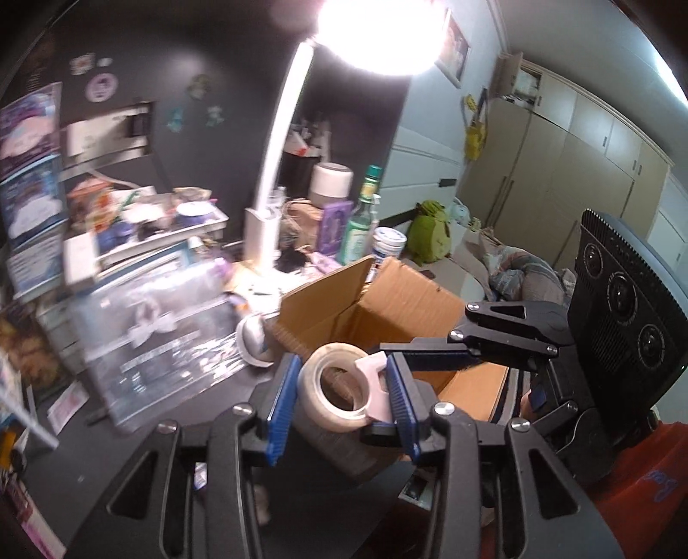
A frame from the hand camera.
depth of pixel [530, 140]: 173 centimeters
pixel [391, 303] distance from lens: 31 centimeters
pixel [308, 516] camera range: 20 centimeters
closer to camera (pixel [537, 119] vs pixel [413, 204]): Pixel [413, 204]
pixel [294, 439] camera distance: 28 centimeters
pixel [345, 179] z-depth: 55 centimeters
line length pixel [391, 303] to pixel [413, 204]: 92 centimeters
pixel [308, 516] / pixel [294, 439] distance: 10 centimeters
